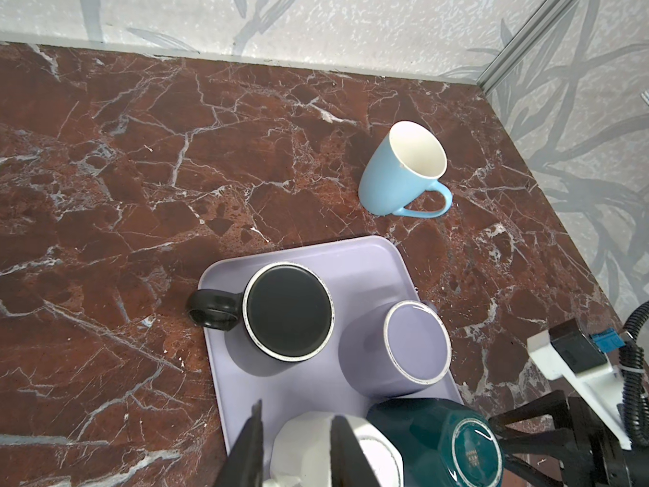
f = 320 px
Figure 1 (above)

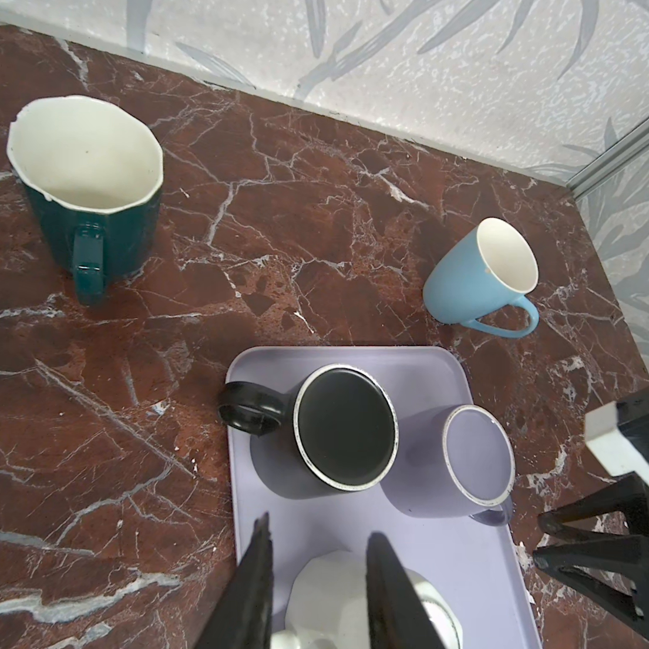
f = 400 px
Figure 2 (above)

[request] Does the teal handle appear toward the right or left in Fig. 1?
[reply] right
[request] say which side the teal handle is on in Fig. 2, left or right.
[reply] left
